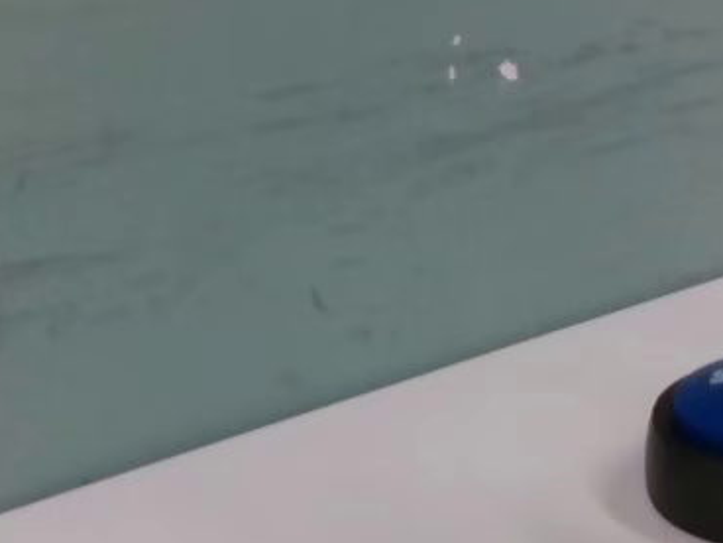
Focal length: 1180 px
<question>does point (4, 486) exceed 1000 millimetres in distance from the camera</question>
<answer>Nope</answer>
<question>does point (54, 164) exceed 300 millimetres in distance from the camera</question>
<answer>Yep</answer>
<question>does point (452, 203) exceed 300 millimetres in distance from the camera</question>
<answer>Yep</answer>
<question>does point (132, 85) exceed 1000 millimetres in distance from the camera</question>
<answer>Nope</answer>
